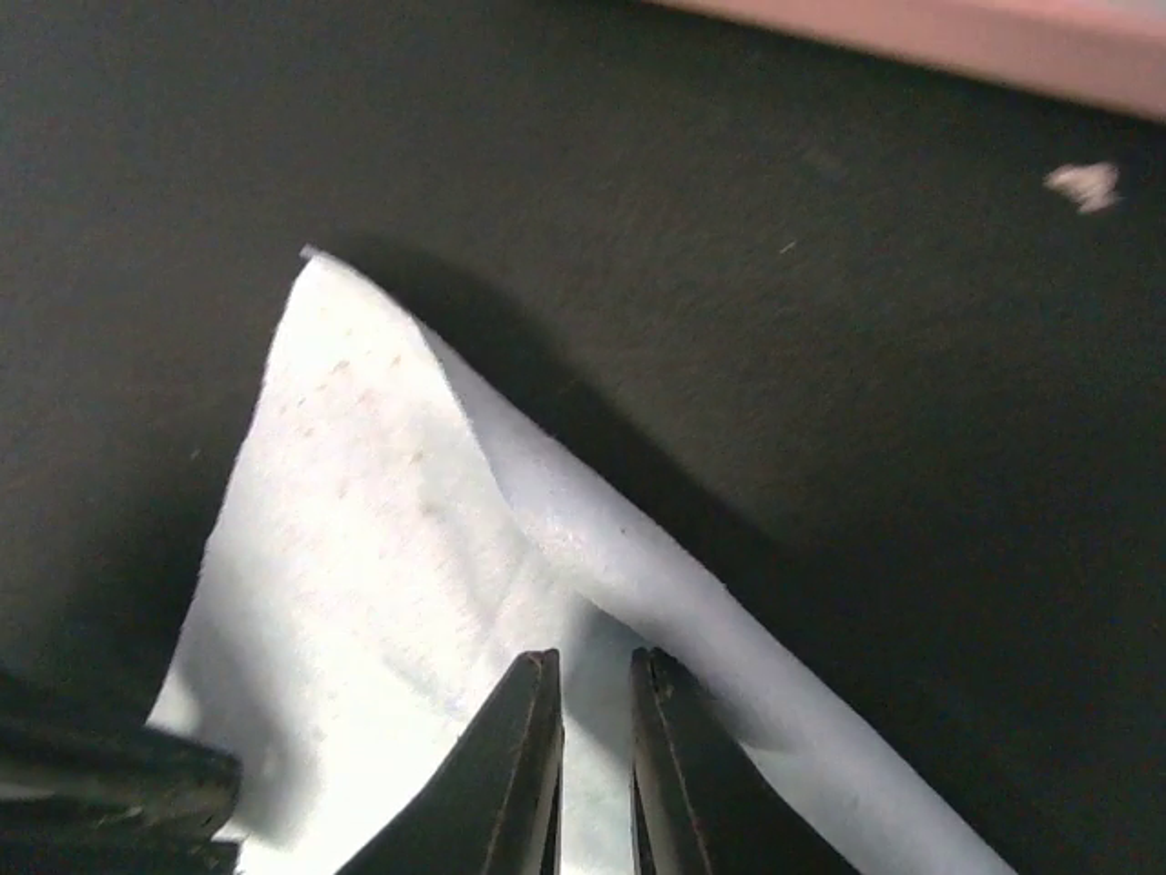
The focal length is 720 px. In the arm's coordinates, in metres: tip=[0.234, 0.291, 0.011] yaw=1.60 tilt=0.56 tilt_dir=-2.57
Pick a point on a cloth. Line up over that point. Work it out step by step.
Cloth: at (365, 547)
Where the gripper would land: (604, 679)
Error right in the picture ≈ -0.041 m
Error up in the picture ≈ 0.016 m
Picture right, in the arm's axes = (cos(yaw), sin(yaw)) = (cos(1.60), sin(1.60)) = (-0.029, 1.000)
Picture up, in the arm's axes = (-sin(yaw), cos(yaw)) = (-1.000, -0.029)
Move = error right × picture right + error up × picture up = -0.041 × (-0.029, 1.000) + 0.016 × (-1.000, -0.029) = (-0.015, -0.041) m
Target = tip + move = (0.234, 0.291) + (-0.015, -0.041) = (0.219, 0.250) m
Distance to move = √((-0.015)² + (-0.041)²) = 0.044 m
Lined up before moving (within 0.02 m)? 0.044 ≥ 0.02, so no
